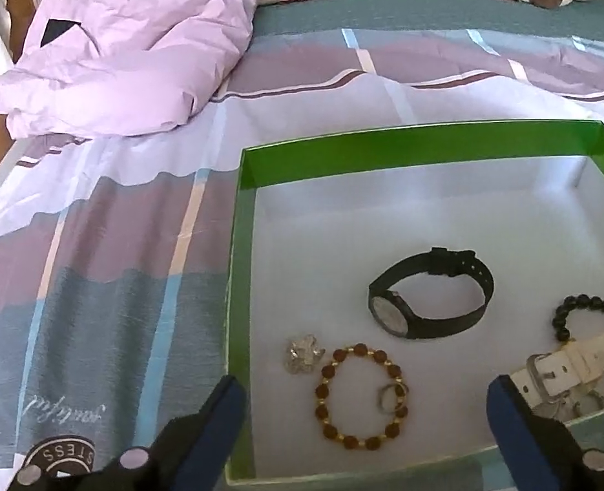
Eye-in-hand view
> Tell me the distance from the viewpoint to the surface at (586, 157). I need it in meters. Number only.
0.258
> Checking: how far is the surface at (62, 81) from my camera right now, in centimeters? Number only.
38.5
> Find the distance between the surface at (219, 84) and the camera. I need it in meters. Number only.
0.485
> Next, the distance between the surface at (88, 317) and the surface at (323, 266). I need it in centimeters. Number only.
19.0
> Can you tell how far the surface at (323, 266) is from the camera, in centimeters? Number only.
27.5
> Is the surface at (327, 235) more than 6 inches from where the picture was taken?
yes
